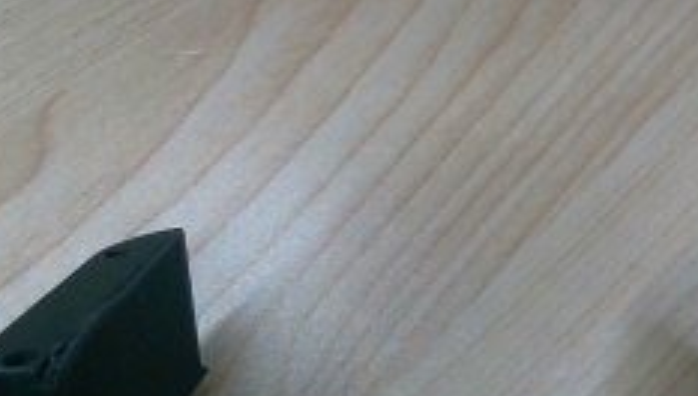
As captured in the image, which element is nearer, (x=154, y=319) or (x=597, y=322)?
(x=154, y=319)

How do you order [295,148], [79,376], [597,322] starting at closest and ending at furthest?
1. [79,376]
2. [597,322]
3. [295,148]

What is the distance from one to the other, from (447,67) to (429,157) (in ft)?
0.072

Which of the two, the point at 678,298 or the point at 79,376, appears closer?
the point at 79,376

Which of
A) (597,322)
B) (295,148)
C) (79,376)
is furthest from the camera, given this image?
(295,148)

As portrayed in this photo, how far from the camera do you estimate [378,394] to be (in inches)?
3.88

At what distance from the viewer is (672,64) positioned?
0.420 ft

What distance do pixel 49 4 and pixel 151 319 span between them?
0.095m

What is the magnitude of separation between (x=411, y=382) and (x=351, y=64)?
0.065 meters

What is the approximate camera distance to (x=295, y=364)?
10.2 cm

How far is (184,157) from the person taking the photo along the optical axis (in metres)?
0.124

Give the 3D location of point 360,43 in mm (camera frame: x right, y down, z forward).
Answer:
(3, -31, 136)

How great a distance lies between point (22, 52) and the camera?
140 millimetres

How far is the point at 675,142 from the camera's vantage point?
0.119 m

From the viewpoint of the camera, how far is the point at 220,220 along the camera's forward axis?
0.382 ft

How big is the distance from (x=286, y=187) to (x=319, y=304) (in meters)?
0.024

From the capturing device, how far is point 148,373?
79mm

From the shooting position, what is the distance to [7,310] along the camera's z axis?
0.111 metres

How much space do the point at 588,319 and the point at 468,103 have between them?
48mm

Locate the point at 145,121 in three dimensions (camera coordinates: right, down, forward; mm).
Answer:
(-38, -14, 129)

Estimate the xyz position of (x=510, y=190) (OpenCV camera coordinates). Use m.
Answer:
(0.029, -0.001, 0.116)

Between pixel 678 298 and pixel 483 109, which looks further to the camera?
pixel 483 109

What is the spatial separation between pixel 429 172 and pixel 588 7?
0.176ft
